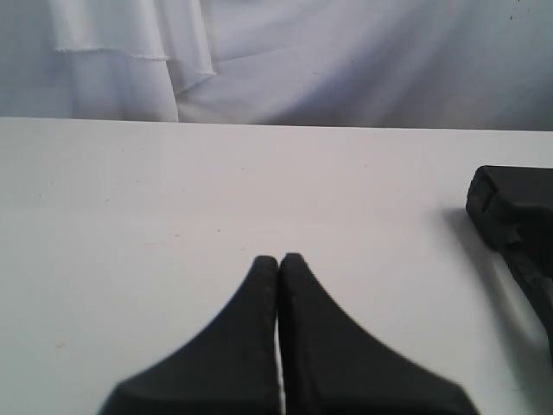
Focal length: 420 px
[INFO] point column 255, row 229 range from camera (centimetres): 44.9
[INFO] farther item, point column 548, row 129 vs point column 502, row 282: point column 548, row 129
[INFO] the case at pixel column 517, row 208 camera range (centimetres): 38.7
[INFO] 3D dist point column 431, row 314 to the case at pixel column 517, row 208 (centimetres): 12.8
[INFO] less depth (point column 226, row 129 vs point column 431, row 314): point column 431, row 314
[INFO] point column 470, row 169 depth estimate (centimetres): 55.6
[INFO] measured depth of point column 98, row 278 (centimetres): 38.9
